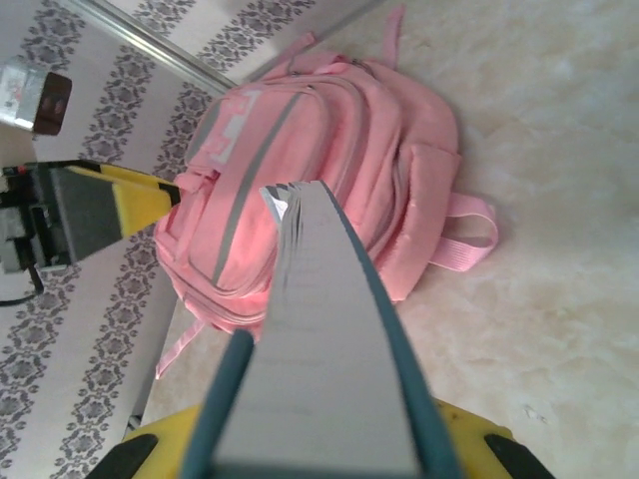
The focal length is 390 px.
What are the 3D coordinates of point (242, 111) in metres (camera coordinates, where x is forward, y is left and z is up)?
(0.492, 0.097, 0.166)

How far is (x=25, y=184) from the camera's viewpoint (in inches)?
9.51

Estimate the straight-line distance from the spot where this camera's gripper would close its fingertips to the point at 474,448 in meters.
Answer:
0.04

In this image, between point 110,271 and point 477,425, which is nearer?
point 477,425

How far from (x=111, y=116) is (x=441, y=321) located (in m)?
0.74

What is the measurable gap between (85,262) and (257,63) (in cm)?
52.1

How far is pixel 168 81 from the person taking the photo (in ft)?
2.75

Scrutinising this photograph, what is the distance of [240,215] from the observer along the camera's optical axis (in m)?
0.37

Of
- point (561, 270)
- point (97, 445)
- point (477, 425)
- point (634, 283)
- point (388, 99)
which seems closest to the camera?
point (477, 425)

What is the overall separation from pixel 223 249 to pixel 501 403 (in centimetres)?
27.0

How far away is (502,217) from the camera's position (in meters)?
0.32

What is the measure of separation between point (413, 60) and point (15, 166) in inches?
16.16

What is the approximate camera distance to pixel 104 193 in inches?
9.50

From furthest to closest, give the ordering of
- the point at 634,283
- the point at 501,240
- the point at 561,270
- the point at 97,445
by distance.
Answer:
the point at 97,445 → the point at 501,240 → the point at 561,270 → the point at 634,283

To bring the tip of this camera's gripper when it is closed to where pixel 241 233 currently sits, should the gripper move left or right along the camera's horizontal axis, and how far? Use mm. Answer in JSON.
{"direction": "left", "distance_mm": 75}

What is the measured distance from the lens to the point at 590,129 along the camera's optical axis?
0.29m

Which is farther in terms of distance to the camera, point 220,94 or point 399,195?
point 220,94

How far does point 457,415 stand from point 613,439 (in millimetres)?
234

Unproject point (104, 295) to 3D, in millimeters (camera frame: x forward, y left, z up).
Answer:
(744, 411, -100)

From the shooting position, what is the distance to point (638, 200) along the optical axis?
25.5 cm

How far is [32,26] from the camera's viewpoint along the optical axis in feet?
2.25

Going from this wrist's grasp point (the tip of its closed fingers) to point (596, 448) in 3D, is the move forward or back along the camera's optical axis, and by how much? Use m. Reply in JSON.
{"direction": "forward", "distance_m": 0.139}

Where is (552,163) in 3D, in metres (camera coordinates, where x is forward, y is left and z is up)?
(0.305, -0.182, 0.063)

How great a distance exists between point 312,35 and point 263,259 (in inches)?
20.04

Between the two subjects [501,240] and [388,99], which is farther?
[388,99]

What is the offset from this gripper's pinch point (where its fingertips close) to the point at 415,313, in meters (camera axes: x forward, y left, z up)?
(0.262, -0.086, -0.028)

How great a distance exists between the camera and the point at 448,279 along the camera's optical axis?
1.117ft
